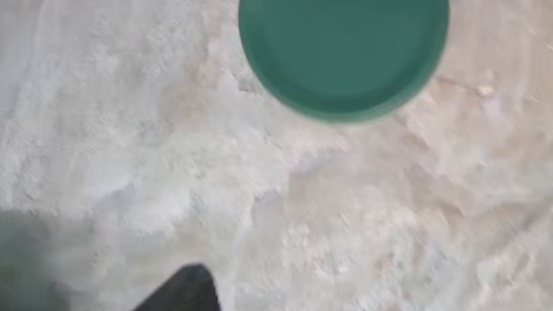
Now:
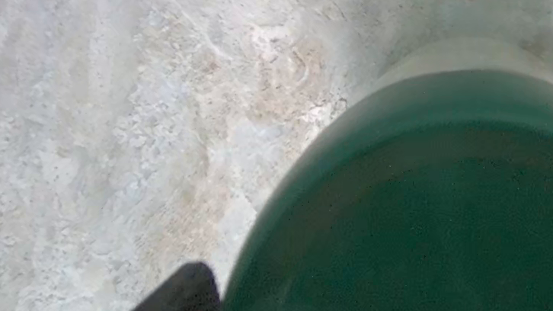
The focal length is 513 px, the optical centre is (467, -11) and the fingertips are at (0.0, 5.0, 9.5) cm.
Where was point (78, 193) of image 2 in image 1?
[120, 78]
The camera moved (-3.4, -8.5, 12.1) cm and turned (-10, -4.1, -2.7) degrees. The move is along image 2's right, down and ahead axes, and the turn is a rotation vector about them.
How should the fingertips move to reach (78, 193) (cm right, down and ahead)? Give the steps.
Same point in image 1: (120, 78)
Lens distortion: small
Corrected for the turn = (120, 78) rotated by (10, 4.1, 2.7) degrees = (173, -29)
Disparity in y = -29 - 193 = -222 px
Pixels from centre = -29 - (-11) = -18 px
Depth = (focal length * move down - pixels from centre * move ahead) / disparity = (513 * (-8.5) - (-18) * 12.1) / (-222) = (-4360.5 - (-217.8)) / (-222) = -4142.7 / (-222) = 18.7 cm
Right of the camera: about -14.2 cm
Down from the camera: about 6.9 cm
Offset = (right, down, depth) - fingertips = (-14.2, 6.9, 18.7) - (0.0, 5.0, 9.5) = (-14.2, 1.9, 9.2) cm
Would the fingertips close on that exact spot? no
